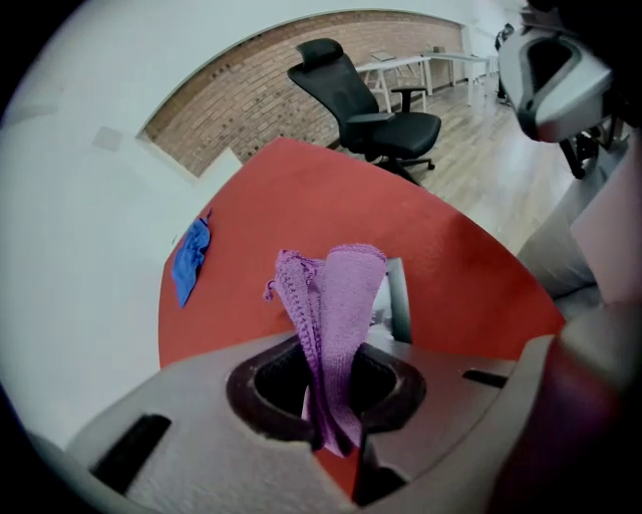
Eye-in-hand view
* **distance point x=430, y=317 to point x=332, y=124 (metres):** 2.054
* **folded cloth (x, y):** x=336, y=307
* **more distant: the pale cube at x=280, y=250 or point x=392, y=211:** No pale cube in view
